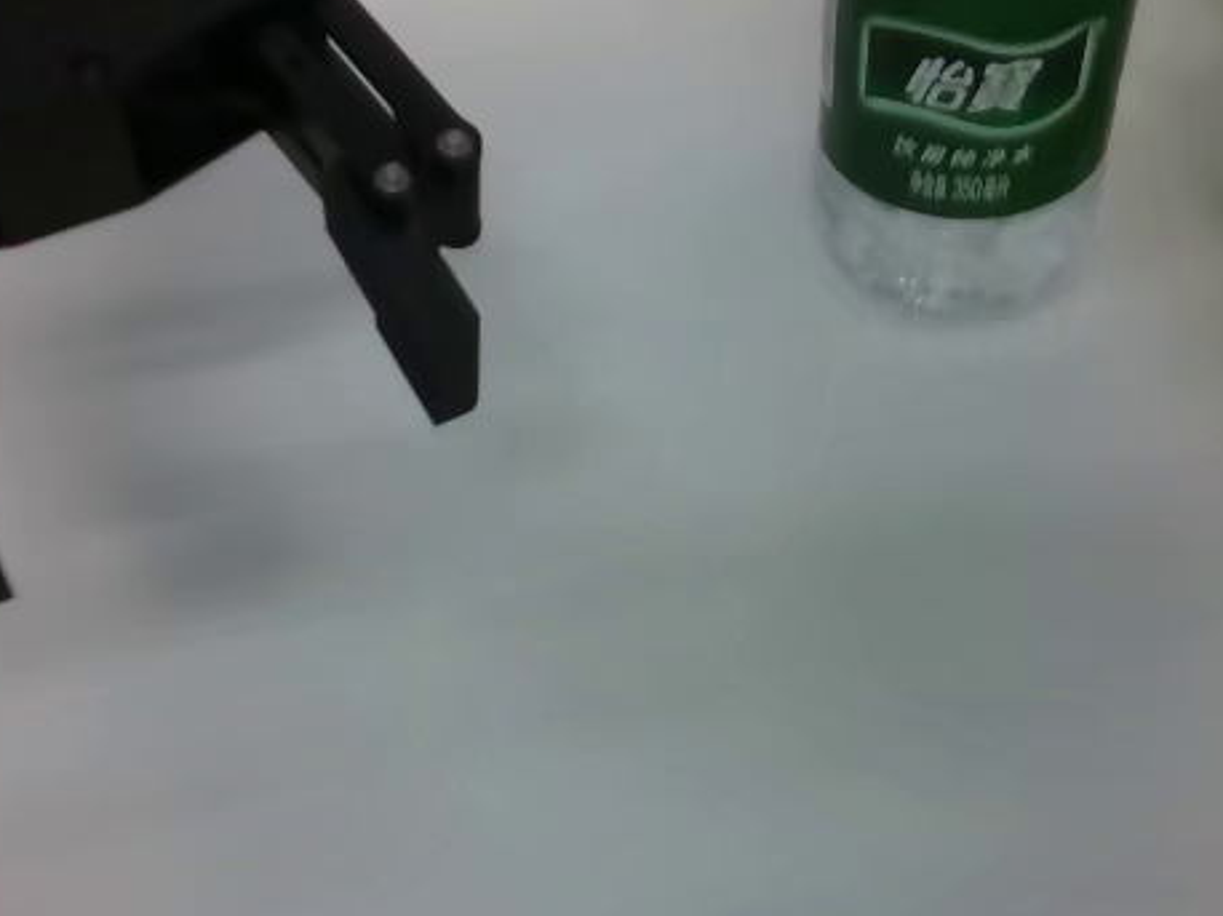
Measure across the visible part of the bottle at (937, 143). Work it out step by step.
True size: about 5.6 cm
Opposite edges: (817, 138), (1103, 151)
Apparent size = sqrt((1103 - 817)^2 + (151 - 138)^2) = 286 px
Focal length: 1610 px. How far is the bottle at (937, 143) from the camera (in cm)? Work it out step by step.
Depth = focal length * true size / apparent size = 1610 * 5.6 / 286 = 31.5 cm
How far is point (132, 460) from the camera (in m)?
0.32
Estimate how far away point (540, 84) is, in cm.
39.5
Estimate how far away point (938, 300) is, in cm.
34.0
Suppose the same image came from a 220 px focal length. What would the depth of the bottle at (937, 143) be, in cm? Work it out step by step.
Depth = focal length * true size / apparent size = 220 * 5.6 / 286 = 4.3 cm
